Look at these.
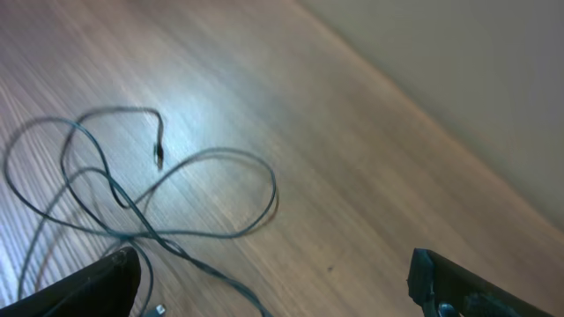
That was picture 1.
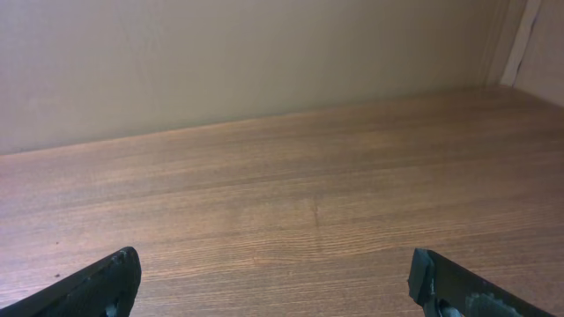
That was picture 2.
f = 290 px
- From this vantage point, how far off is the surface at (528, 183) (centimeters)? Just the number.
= 35.6
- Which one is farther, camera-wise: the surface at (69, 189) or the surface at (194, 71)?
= surface at (194, 71)
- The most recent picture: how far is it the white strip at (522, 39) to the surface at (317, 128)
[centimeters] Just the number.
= 46.3
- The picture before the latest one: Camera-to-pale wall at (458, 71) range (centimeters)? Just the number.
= 42.5
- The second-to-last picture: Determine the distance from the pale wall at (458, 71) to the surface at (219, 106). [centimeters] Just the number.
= 36.7
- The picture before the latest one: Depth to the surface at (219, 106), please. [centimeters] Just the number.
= 44.4
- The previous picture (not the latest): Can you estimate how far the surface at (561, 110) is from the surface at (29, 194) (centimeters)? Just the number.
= 67.5
